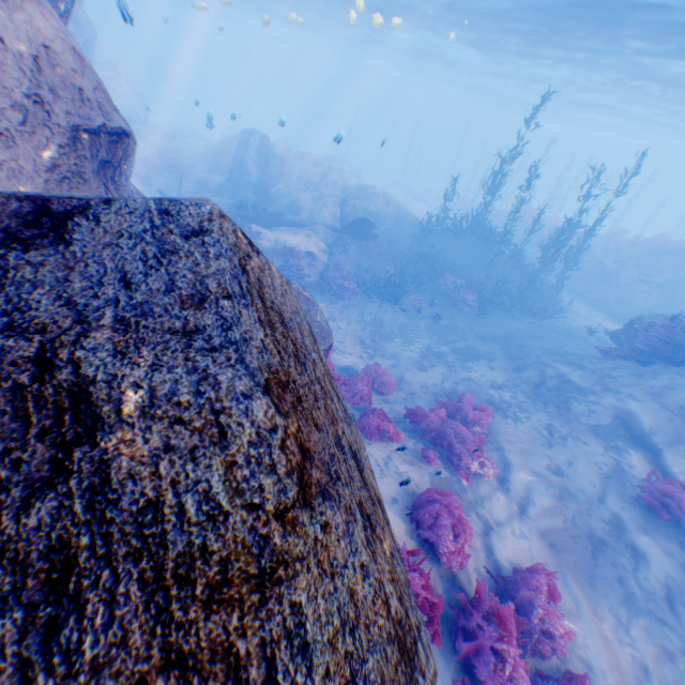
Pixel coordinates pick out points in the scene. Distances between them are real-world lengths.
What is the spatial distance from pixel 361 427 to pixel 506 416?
4.85 m

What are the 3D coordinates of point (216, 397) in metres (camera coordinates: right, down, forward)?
(-0.49, 0.21, 1.33)

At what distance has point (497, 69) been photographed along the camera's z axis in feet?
106

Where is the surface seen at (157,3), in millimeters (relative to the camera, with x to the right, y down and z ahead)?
(-26919, -49391, 49938)

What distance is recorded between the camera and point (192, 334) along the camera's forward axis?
4.77 ft

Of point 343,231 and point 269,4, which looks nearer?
point 343,231

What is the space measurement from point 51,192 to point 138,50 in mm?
59290

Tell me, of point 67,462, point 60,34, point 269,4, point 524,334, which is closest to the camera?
point 67,462

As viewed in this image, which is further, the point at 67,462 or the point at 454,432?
the point at 454,432

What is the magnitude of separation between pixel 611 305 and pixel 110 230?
24758 mm

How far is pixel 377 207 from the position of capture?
68.4 ft

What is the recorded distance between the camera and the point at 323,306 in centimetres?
1611

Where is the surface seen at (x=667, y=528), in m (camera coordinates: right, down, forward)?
(6.84, 3.91, 7.21)

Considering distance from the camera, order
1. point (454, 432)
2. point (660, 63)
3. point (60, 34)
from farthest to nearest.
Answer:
point (660, 63) → point (454, 432) → point (60, 34)

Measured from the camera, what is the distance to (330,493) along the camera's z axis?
62.4 inches

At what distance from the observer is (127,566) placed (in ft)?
3.47

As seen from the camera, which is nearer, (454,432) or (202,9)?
(454,432)

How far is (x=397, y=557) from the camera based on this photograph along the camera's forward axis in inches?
79.2

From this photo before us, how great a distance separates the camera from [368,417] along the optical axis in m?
8.24

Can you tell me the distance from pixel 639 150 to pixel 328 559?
283 ft

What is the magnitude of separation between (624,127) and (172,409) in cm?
6224

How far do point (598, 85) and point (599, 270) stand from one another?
1840 centimetres

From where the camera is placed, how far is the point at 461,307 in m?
16.3
